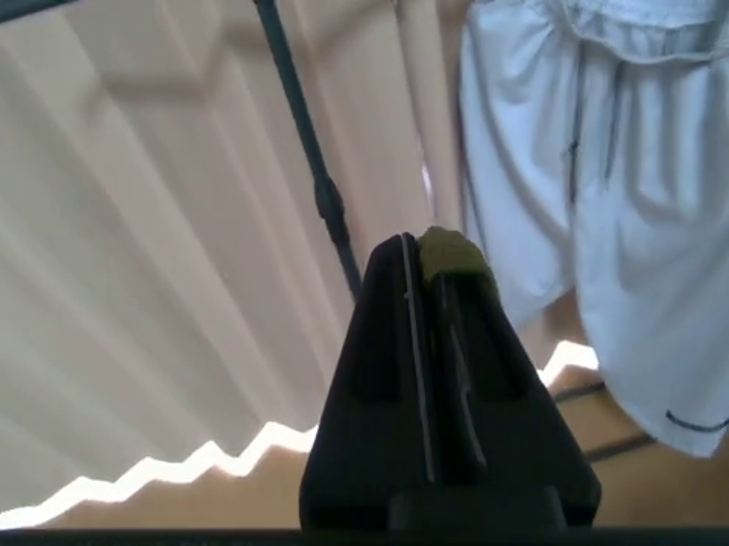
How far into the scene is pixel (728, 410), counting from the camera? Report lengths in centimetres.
74.1 cm
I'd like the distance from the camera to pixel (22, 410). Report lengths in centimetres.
107.2 cm
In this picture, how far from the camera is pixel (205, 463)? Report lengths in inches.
53.3 in
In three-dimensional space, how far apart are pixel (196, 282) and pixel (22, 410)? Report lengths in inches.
21.2 in
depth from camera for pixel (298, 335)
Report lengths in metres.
1.091 m
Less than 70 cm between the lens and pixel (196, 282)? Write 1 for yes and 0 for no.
0
